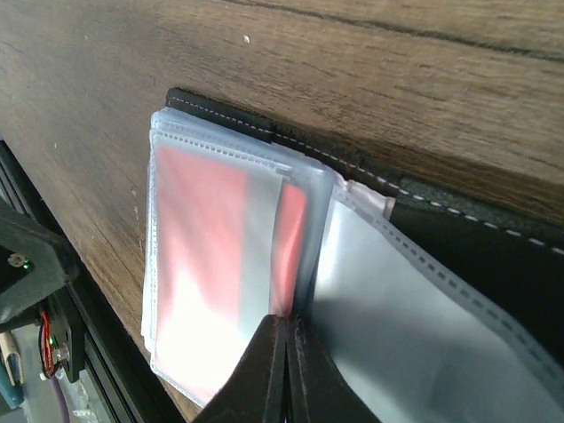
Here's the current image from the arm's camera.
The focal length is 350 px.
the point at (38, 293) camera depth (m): 0.13
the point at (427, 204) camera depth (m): 0.07
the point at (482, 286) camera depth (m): 0.06
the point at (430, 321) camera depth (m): 0.06
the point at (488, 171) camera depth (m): 0.06
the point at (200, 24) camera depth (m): 0.11
